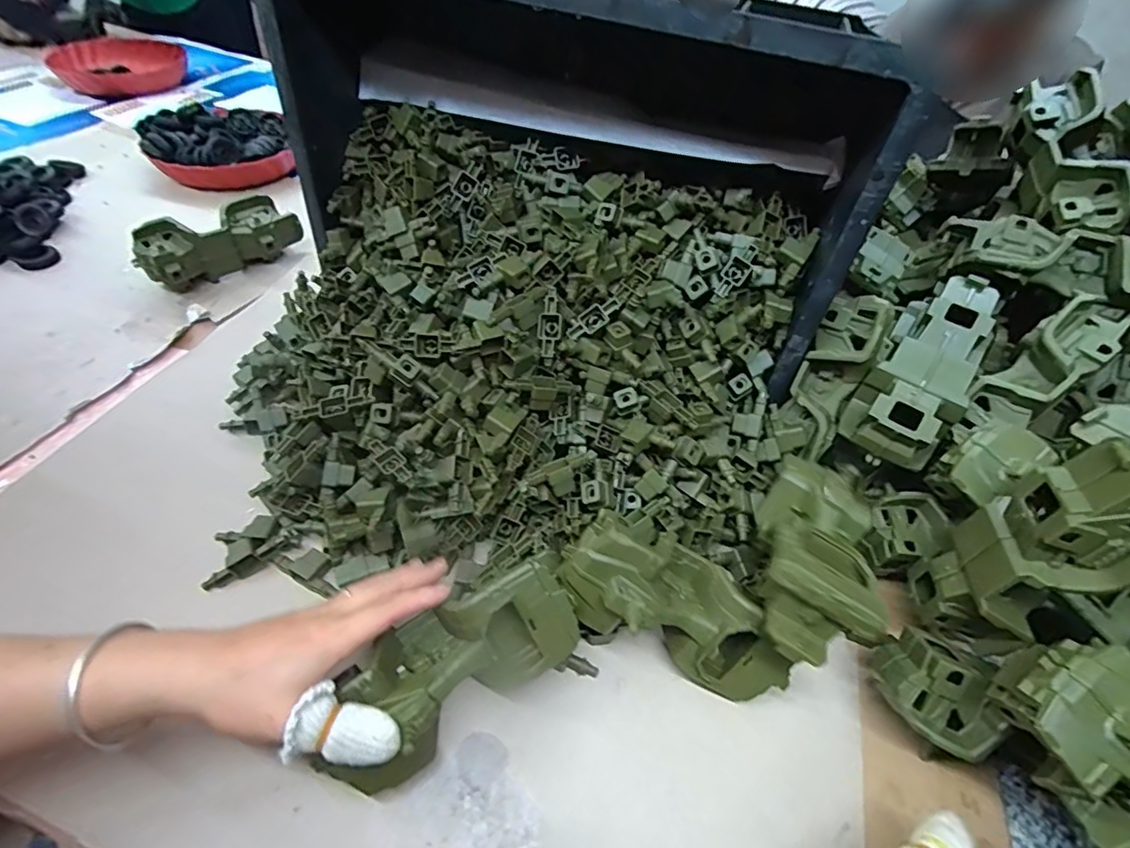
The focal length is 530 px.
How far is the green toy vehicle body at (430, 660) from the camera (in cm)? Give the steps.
Edge pixels: (315, 768), (562, 583)
Actual size ≈ 20.2 cm
Size in the image = √((562 − 315)² + (768 − 583)²) = 309 px
Depth = focal length × actual size / size in the image = 530 × 20.2 / 309 = 34.6 cm
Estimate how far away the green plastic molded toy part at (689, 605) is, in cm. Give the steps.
Edge pixels: (572, 544), (786, 685)
Actual size ≈ 18.6 cm
Size in the image = √((786 − 572)² + (685 − 544)²) = 256 px
Depth = focal length × actual size / size in the image = 530 × 18.6 / 256 = 38.5 cm
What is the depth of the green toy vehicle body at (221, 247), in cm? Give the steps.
Edge pixels: (133, 264), (301, 223)
Actual size ≈ 22.5 cm
Size in the image = √((301 − 133)² + (264 − 223)²) = 173 px
Depth = focal length × actual size / size in the image = 530 × 22.5 / 173 = 68.9 cm
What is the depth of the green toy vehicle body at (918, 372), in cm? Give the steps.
Edge pixels: (985, 279), (876, 457)
Actual size ≈ 18.3 cm
Size in the image = √((985 − 876)² + (457 − 279)²) = 209 px
Depth = focal length × actual size / size in the image = 530 × 18.3 / 209 = 46.4 cm
